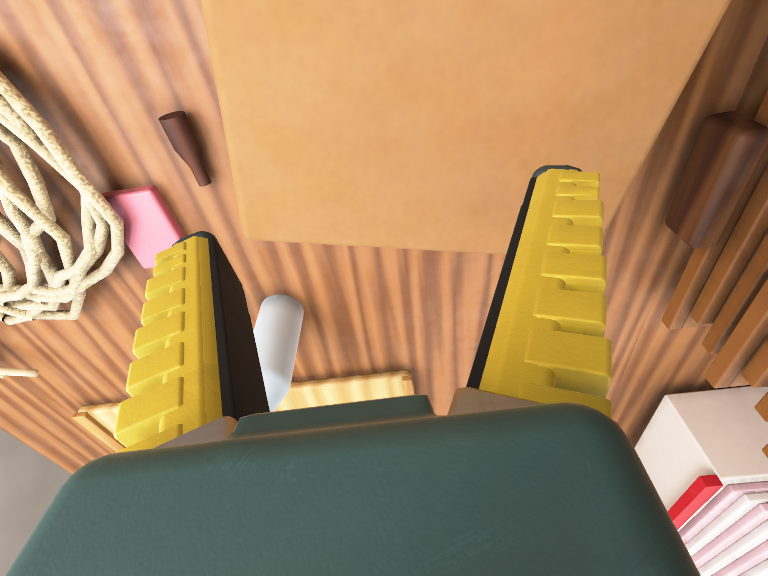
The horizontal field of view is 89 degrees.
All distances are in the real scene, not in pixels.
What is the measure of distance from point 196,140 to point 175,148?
25 millimetres

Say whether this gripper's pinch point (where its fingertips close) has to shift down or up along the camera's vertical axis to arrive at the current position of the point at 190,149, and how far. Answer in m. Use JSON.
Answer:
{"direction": "up", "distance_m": 0.145}

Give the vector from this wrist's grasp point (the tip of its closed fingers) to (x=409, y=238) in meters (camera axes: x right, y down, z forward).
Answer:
(0.025, -0.022, 0.179)

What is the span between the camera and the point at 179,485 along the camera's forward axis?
5.0 centimetres

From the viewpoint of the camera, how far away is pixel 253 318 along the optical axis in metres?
0.686

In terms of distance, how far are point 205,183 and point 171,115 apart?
3.25 inches

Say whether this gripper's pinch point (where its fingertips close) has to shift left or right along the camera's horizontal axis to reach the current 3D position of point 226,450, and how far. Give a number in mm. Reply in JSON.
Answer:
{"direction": "left", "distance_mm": 17}

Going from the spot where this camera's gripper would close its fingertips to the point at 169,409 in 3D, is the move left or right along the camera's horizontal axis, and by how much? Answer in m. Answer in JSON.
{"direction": "left", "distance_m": 0.037}

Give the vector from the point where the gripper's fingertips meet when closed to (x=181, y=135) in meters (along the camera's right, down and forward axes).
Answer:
(-0.228, -0.156, 0.309)

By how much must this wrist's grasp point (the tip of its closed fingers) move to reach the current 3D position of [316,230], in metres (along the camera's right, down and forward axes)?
(-0.050, -0.027, 0.172)

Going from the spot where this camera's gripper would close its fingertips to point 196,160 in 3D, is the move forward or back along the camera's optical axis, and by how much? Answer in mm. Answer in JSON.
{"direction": "forward", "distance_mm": 334}

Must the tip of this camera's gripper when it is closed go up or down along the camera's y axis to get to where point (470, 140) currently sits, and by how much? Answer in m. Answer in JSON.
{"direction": "up", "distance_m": 0.082}

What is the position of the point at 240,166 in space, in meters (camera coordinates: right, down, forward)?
(-0.101, -0.086, 0.275)

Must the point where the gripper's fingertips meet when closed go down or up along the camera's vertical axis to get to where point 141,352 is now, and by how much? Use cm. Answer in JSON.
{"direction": "down", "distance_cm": 3.4}

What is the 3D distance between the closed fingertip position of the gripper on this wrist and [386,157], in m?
0.153

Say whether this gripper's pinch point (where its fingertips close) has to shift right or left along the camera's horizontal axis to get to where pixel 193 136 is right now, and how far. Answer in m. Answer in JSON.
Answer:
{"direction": "left", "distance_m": 0.220}

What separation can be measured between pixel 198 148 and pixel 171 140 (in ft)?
0.096

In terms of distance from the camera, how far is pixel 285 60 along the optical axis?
0.232m

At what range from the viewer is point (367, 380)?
77.9 cm

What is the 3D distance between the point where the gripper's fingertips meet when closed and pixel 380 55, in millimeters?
151
